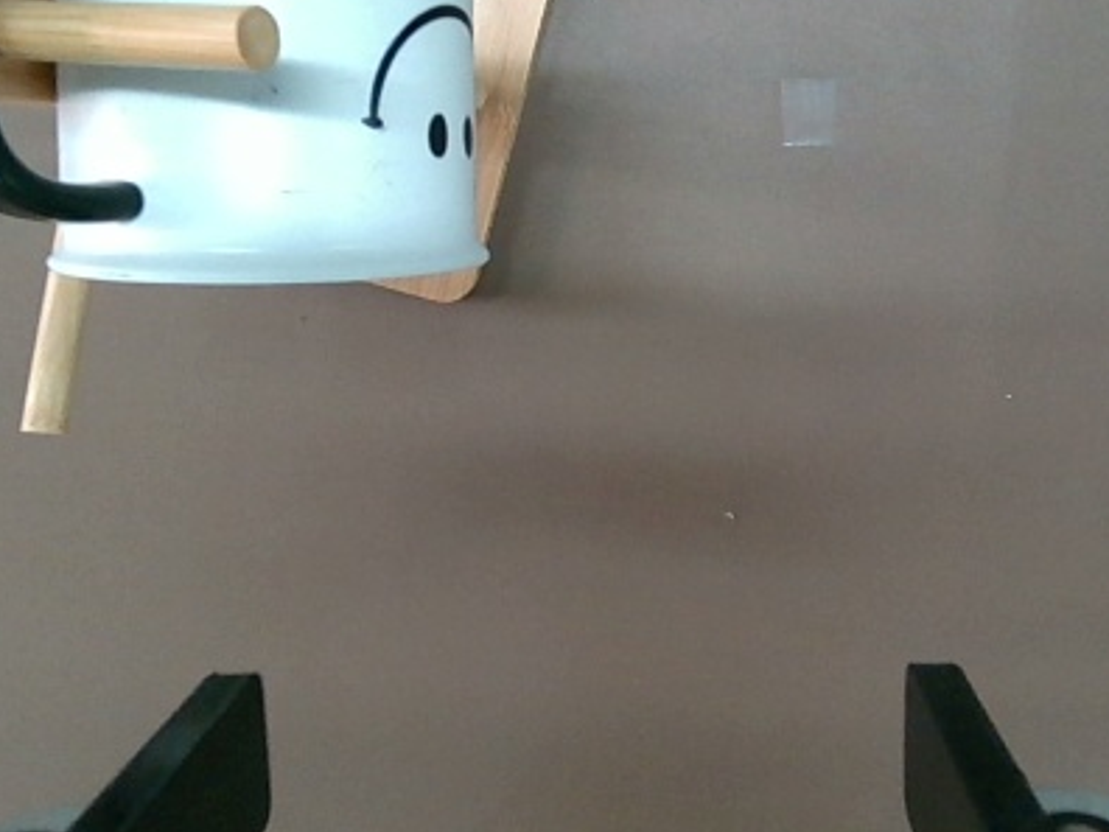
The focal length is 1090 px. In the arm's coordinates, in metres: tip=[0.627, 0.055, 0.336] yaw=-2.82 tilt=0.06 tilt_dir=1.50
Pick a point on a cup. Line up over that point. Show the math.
Cup: pixel (331, 175)
Spot straight below the gripper: (657, 312)
Gap right in the picture ~ -0.054 m
Gap up in the picture ~ 0.077 m
Picture right, in the arm's axes = (cos(yaw), sin(yaw)) = (cos(-2.82), sin(-2.82)) = (-0.949, -0.316)
Picture up, in the arm's axes = (-sin(yaw), cos(yaw)) = (0.316, -0.949)
Move = gap right * picture right + gap up * picture up = -0.054 * (-0.949, -0.316) + 0.077 * (0.316, -0.949) = (0.076, -0.056) m
Target = tip + move = (0.627, 0.055) + (0.076, -0.056) = (0.703, -0.001) m
Length of the move = sqrt(0.076**2 + (-0.056)**2) = 0.094 m
Lined up before moving (within 0.02 m)? 0.094 >= 0.02, so no
